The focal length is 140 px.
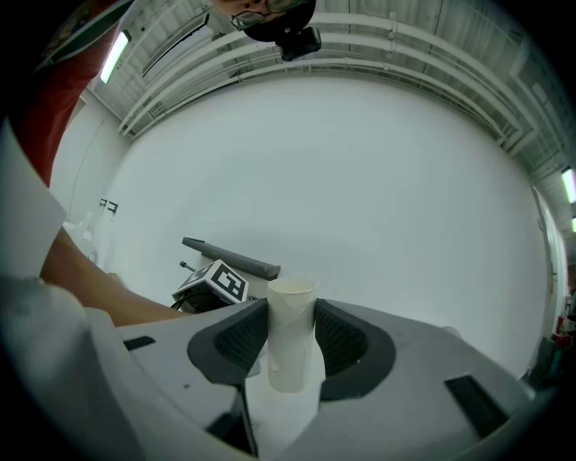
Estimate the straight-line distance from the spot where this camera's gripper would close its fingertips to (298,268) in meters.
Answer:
0.264

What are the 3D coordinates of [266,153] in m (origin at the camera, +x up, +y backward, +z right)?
(0.313, -0.512, -0.095)

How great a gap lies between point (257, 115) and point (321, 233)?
2.520ft

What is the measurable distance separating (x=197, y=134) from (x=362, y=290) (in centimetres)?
120.6

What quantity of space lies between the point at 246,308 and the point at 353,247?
33.6 cm

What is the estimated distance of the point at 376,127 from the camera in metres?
0.487

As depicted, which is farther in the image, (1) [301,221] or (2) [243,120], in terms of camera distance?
(2) [243,120]

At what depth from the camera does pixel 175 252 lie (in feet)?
1.489

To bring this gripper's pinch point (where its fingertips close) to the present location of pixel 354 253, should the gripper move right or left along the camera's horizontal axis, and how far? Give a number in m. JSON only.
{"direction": "right", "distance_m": 0.182}

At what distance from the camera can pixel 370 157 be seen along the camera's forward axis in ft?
1.438

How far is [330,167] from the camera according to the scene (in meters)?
0.447

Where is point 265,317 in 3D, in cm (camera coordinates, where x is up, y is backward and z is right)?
(-7.3, -10.1, -2.0)

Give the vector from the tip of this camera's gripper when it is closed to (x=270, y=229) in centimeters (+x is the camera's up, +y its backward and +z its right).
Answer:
(5.5, -30.7, -5.3)

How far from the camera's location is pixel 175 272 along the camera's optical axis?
43.0cm

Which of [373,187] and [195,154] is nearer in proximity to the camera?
[373,187]

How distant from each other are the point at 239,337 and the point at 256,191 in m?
0.455

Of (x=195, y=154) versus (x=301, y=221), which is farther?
(x=195, y=154)

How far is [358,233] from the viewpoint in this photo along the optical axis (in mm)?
362

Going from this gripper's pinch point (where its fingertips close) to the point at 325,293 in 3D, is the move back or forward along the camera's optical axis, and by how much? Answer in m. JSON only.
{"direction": "forward", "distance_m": 0.226}

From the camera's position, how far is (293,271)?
36.2 centimetres

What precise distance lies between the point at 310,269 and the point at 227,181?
0.455 metres

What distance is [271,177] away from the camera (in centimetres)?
47.1

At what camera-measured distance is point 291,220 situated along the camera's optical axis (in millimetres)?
411

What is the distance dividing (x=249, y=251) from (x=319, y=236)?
212 millimetres

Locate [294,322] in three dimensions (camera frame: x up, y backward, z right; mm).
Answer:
(-75, -98, 4)

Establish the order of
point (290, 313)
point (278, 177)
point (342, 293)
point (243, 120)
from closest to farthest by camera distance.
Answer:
1. point (290, 313)
2. point (342, 293)
3. point (278, 177)
4. point (243, 120)

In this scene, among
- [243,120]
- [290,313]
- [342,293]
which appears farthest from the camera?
[243,120]
